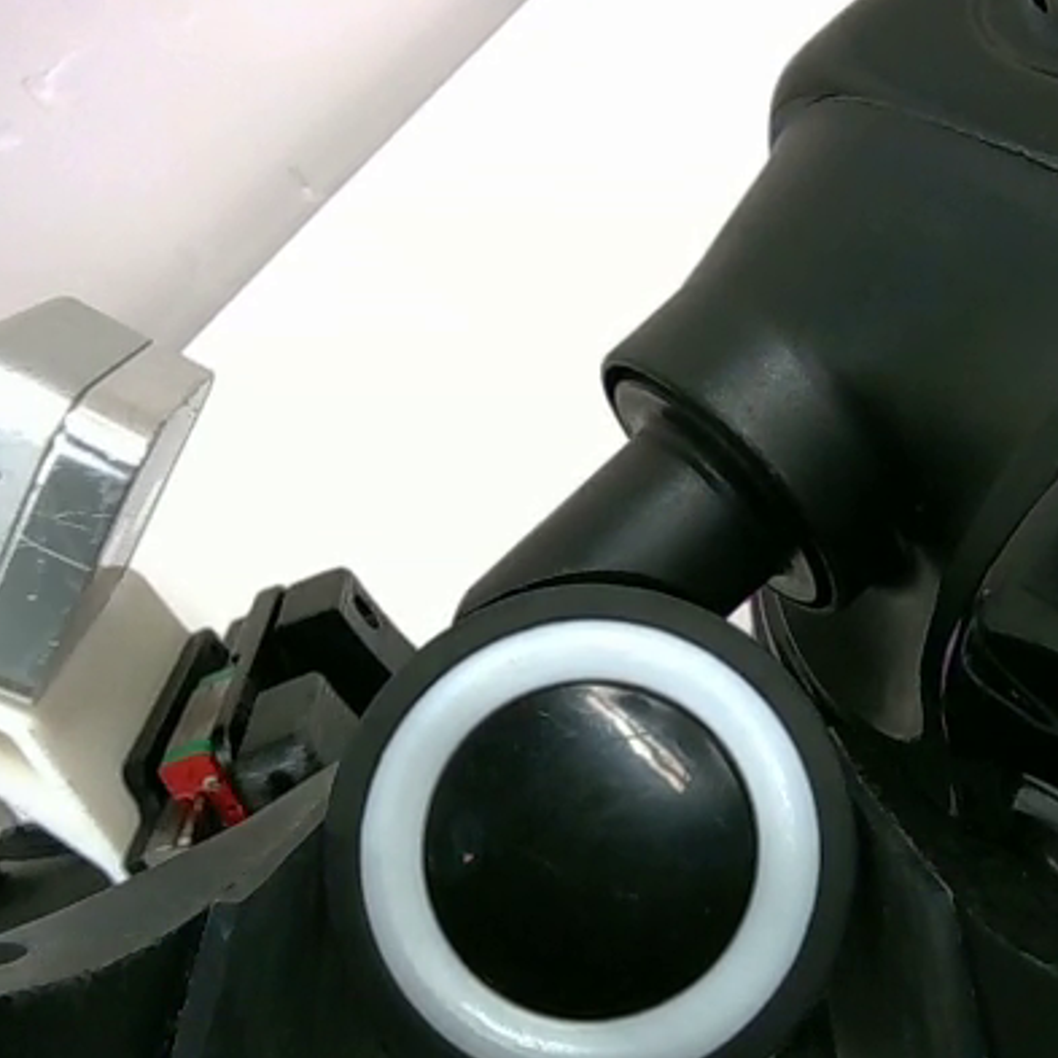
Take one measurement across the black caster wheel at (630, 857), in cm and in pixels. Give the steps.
Real span ~ 5.1 cm
Edges: (329, 857), (852, 857)
Apparent span = 852 - 329 = 523 px
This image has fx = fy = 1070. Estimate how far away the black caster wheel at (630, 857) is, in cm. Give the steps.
Distance = focal length * real span / apparent span = 1070 * 5.1 / 523 = 10.4 cm
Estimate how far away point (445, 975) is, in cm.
9.9
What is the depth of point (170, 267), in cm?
60.8
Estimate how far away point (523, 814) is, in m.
0.103
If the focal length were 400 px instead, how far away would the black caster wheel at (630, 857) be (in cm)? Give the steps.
Distance = focal length * real span / apparent span = 400 * 5.1 / 523 = 3.9 cm
